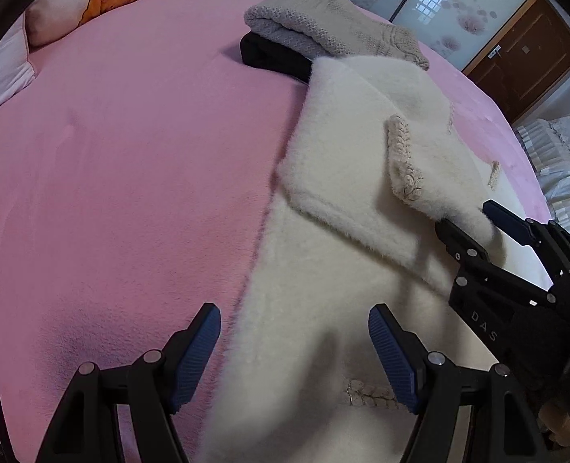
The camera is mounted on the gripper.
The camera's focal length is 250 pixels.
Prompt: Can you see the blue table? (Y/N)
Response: N

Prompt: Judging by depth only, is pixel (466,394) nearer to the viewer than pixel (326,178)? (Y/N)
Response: Y

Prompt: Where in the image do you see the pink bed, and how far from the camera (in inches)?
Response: (132,172), 6 inches

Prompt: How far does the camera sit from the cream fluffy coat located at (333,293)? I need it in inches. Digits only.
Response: 6

